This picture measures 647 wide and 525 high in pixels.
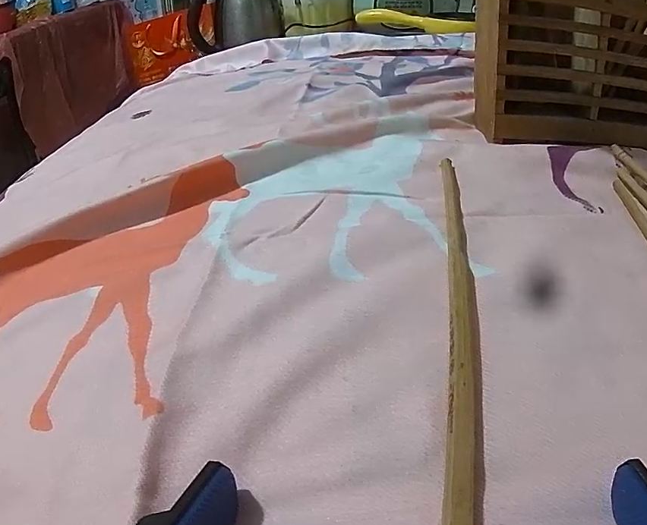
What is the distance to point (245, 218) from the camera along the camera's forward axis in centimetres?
23.2

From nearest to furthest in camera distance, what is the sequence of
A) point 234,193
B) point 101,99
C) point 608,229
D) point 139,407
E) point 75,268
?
point 139,407
point 608,229
point 75,268
point 234,193
point 101,99

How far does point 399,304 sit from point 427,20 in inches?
28.60

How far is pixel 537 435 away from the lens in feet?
0.367

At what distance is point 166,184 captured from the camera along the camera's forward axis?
25.8 centimetres

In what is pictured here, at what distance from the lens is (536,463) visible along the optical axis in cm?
10.4

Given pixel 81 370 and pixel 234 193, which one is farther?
pixel 234 193

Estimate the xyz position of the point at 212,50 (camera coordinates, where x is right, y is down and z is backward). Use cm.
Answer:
(-27.5, -49.0, -98.5)

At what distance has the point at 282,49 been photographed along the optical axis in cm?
61.7

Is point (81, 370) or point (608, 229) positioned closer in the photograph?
point (81, 370)

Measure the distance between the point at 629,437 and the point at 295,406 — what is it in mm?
98

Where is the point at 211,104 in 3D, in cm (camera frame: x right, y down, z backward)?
(-11.7, -15.9, -44.3)

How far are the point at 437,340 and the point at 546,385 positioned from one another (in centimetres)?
3.8

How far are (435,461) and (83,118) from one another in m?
1.972

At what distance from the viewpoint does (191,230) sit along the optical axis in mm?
232

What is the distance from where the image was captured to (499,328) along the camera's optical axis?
148 mm

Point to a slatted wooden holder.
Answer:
(584, 40)

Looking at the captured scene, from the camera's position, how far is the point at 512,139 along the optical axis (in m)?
0.280
